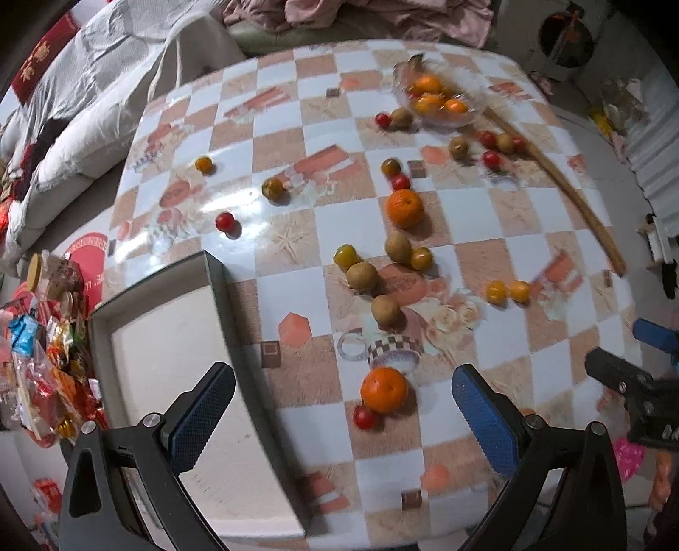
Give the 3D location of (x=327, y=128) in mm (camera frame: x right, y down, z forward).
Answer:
(-17, -198, 278)

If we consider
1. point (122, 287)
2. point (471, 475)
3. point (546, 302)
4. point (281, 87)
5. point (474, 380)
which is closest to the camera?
point (474, 380)

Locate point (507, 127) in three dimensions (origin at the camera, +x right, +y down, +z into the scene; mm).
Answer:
(231, -226, 258)

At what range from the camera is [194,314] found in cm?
24.0

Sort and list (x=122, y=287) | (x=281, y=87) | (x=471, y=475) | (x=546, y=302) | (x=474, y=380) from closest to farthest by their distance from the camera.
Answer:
1. (x=474, y=380)
2. (x=471, y=475)
3. (x=546, y=302)
4. (x=122, y=287)
5. (x=281, y=87)

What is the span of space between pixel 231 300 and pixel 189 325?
0.056 m

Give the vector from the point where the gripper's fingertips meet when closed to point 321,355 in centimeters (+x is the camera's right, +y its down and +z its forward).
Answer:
(-1.8, 2.5, 9.8)

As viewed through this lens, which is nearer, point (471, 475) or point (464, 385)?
point (464, 385)

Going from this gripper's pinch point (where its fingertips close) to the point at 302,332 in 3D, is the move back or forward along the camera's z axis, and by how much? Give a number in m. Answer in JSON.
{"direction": "forward", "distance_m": 0.103}

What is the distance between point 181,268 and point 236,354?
0.349ft

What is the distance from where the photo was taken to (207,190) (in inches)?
10.67

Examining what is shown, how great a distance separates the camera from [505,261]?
234 mm

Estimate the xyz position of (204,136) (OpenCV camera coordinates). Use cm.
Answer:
(-19.8, -22.0, 29.2)

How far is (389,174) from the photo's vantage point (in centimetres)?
24.8

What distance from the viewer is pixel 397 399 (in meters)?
0.189

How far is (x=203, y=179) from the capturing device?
27.5cm

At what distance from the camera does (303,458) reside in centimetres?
21.0

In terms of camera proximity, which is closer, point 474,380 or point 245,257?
point 474,380

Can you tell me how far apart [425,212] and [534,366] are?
0.661ft

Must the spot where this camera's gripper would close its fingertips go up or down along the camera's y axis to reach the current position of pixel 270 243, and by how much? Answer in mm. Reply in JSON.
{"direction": "up", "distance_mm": 81}

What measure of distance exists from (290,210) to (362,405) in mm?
201

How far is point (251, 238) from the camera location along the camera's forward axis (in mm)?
255

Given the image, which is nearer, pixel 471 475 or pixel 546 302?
pixel 471 475

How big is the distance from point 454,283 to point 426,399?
0.111m

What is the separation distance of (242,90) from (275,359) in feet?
1.334

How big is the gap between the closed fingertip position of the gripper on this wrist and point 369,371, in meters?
0.104

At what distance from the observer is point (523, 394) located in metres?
0.206
